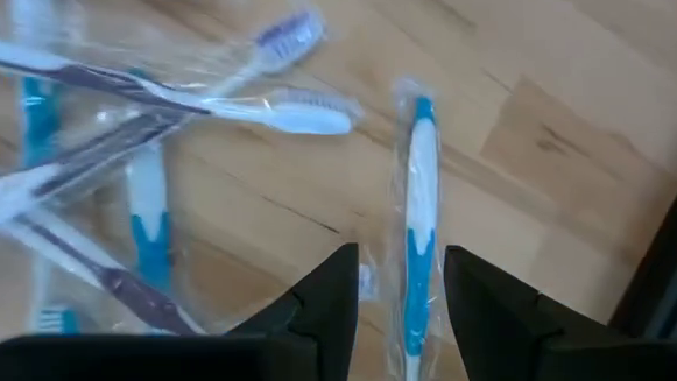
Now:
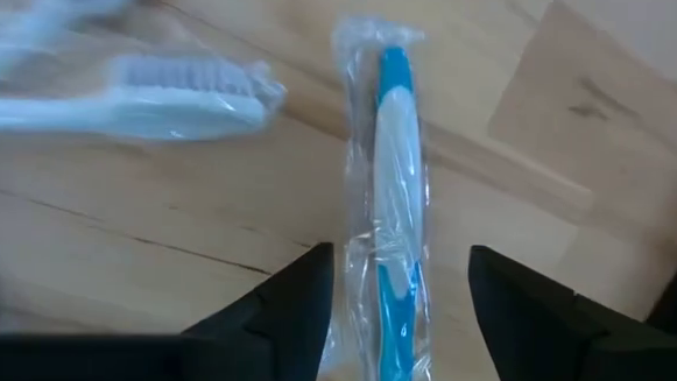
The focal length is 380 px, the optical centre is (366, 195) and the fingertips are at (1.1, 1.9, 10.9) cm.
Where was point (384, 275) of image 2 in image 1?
[410, 235]
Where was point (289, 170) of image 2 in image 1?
[357, 163]
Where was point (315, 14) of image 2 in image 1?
[381, 76]
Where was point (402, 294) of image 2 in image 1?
[422, 251]
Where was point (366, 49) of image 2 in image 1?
[409, 97]
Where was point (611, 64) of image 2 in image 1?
[562, 118]
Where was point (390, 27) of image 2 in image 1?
[422, 85]
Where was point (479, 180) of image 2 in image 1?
[475, 185]
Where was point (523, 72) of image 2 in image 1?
[504, 119]
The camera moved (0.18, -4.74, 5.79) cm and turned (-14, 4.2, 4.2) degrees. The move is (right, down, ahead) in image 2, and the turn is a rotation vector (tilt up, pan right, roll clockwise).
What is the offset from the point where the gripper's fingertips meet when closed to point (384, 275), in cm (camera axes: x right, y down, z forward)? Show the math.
In image 1: (410, 235)
Lens distortion: small
Without the rotation = (410, 235) rotated by (14, -4.2, -4.2) degrees = (381, 139)
Shift in y = 139 − 275 = -136 px
Pixels from centre = 139 − 195 = -56 px
Depth = (focal length × move down − pixels from centre × move ahead) / shift = (380 × (-4.74) − (-56) × 5.79) / (-136) = (-1801.2 − (-324.24)) / (-136) = -1476.96 / (-136) = 10.9 cm
Right of the camera = (x − centre x) × depth / focal length = (384 − 366) × 10.9 / 380 = 0.5 cm
Down from the camera = (y − centre y) × depth / focal length = (275 − 195) × 10.9 / 380 = 2.3 cm
From the fingertips = (right, down, depth) − fingertips = (0.5, 2.3, 10.9) − (1.1, 1.9, 10.9) = (-0.6, 0.4, 0.0) cm
If I closed now, would that point be between the fingertips? yes
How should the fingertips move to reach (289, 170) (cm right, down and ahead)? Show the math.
In image 1: (357, 163)
Lens distortion: small
Without the rotation = (357, 163) rotated by (14, -4.2, -4.2) degrees = (322, 67)
Shift in y = 67 − 170 = -103 px
Pixels from centre = 67 − 195 = -128 px
Depth = (focal length × move down − pixels from centre × move ahead) / shift = (380 × (-4.74) − (-128) × 5.79) / (-103) = (-1801.2 − (-741.12)) / (-103) = -1060.08 / (-103) = 10.3 cm
Right of the camera = (x − centre x) × depth / focal length = (289 − 366) × 10.3 / 380 = -2.1 cm
Down from the camera = (y − centre y) × depth / focal length = (170 − 195) × 10.3 / 380 = -0.7 cm
From the fingertips = (right, down, depth) − fingertips = (-2.1, -0.7, 10.3) − (1.1, 1.9, 10.9) = (-3.2, -2.6, -0.6) cm
If I closed now, would that point be between the fingertips? no
